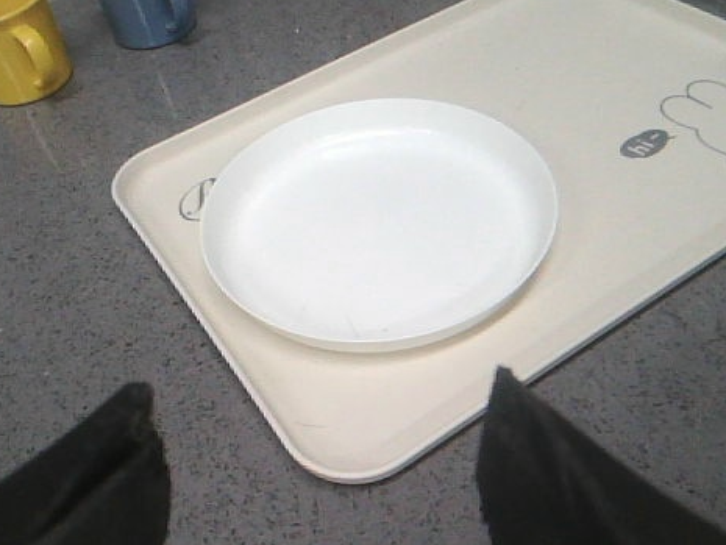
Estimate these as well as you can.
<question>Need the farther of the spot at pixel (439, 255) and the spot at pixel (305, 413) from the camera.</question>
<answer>The spot at pixel (439, 255) is farther.</answer>
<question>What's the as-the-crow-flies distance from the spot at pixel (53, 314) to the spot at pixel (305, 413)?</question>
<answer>It's about 15 centimeters.</answer>
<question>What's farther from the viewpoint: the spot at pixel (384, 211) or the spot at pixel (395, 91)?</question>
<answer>Probably the spot at pixel (395, 91).</answer>
